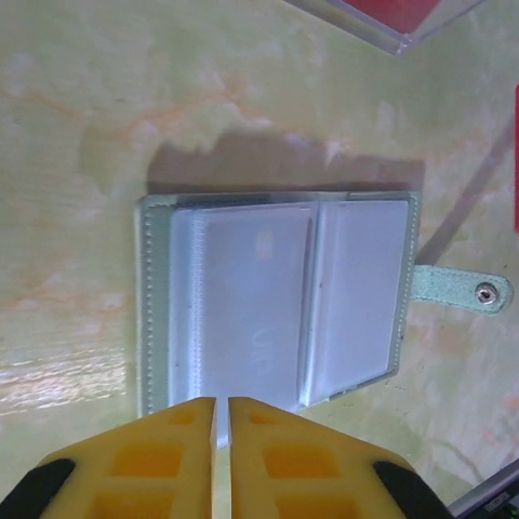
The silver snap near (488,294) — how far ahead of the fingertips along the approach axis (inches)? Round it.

5 inches.

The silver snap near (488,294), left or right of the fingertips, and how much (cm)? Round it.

Right: 14 centimeters.

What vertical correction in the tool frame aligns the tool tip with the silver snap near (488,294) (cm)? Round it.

Down: 5 centimeters.

